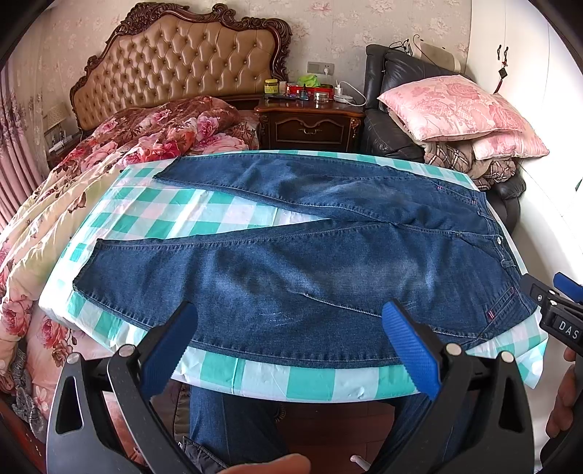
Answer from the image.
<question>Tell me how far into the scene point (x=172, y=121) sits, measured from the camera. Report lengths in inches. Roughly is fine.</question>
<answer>About 37 inches.</answer>
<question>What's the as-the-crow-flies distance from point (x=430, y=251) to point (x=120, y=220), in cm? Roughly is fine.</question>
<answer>~66 centimeters</answer>
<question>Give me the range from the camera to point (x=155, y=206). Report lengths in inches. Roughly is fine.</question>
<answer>That's 18 inches.</answer>
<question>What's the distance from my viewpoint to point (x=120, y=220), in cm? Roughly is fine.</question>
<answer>About 43 centimeters from the camera.</answer>
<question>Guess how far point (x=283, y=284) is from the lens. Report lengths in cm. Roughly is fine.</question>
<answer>Point (x=283, y=284) sits about 31 centimeters away.</answer>
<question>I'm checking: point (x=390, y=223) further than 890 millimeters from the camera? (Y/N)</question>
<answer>N</answer>
